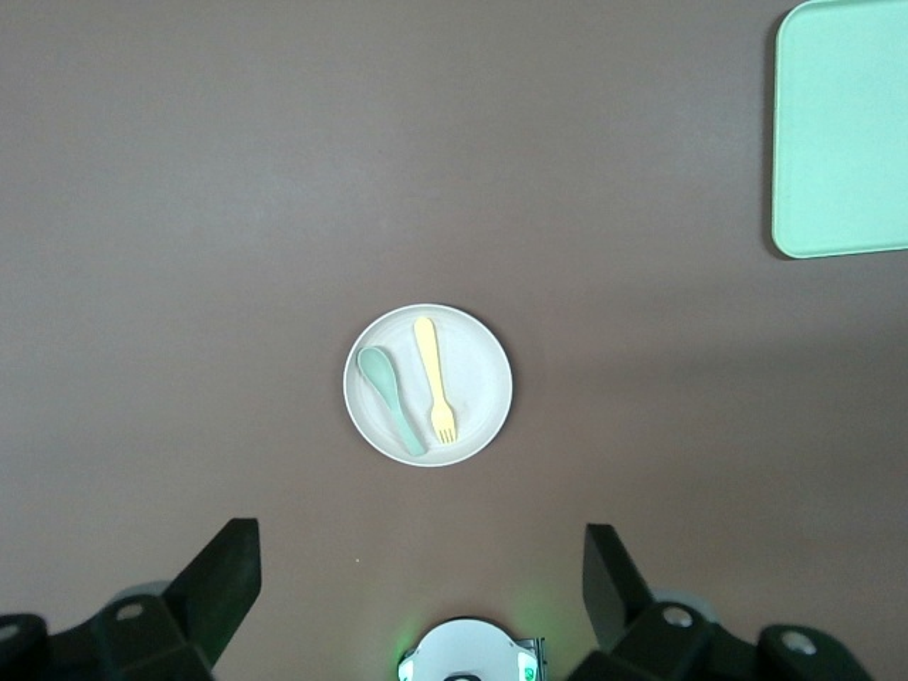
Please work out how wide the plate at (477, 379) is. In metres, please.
That'd be about 0.201 metres.
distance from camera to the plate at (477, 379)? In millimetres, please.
664 millimetres or so.
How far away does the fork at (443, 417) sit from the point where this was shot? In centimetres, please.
The camera is 66.9 centimetres from the fork at (443, 417).
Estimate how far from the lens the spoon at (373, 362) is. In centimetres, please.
That's 65.3 centimetres.
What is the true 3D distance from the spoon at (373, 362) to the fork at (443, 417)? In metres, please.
About 0.107 metres.
